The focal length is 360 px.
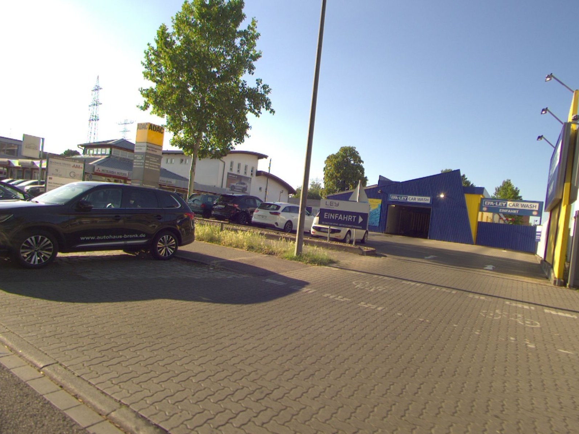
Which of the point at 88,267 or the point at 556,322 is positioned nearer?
the point at 556,322

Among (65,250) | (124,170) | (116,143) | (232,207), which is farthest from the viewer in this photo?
(116,143)

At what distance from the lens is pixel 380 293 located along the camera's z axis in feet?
23.2

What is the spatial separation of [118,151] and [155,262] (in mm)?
38587

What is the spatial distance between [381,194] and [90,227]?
84.9 ft

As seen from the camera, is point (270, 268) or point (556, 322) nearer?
point (556, 322)

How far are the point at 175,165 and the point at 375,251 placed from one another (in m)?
44.6

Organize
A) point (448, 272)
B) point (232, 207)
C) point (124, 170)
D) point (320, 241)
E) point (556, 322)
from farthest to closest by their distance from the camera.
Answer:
point (124, 170)
point (232, 207)
point (320, 241)
point (448, 272)
point (556, 322)

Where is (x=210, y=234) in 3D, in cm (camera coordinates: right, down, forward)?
(-277, 58, 1264)

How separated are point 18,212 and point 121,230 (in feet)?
5.94

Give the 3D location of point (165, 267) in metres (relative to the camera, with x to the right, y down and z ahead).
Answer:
(-2.75, 1.07, 7.99)

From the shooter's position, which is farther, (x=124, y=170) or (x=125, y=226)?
(x=124, y=170)

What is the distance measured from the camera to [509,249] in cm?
2487

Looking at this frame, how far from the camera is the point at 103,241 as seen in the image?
7.35m

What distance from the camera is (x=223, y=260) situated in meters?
9.07

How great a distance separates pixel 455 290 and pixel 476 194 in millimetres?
21095

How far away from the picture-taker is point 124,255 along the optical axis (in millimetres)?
8974

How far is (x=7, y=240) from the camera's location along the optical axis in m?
6.13

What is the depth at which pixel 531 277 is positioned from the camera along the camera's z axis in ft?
37.3

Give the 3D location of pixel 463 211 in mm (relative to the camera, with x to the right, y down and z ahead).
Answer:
(13065, -388, 26476)

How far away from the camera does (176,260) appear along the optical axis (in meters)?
8.78

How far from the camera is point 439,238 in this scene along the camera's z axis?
27344mm

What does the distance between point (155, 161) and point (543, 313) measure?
20871 mm
